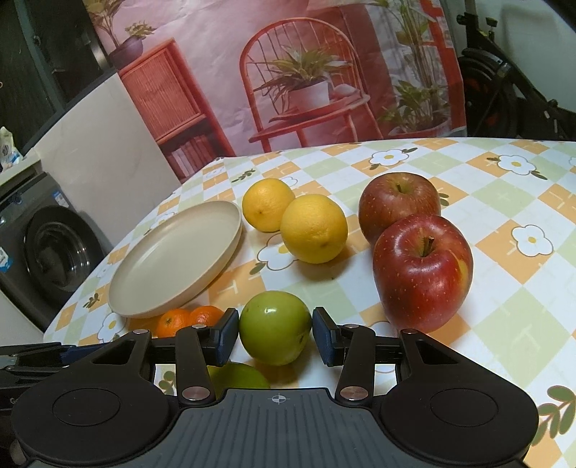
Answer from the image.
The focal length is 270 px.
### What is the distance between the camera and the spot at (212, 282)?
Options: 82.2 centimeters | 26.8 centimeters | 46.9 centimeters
26.8 centimeters

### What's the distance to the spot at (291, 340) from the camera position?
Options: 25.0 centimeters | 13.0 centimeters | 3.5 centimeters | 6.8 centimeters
13.0 centimeters

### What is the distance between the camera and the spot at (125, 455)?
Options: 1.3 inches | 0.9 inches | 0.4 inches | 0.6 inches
1.3 inches

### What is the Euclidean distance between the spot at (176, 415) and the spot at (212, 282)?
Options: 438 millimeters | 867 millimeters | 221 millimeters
221 millimeters

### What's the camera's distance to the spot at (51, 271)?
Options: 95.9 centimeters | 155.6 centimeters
95.9 centimeters

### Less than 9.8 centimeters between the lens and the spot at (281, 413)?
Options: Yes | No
Yes

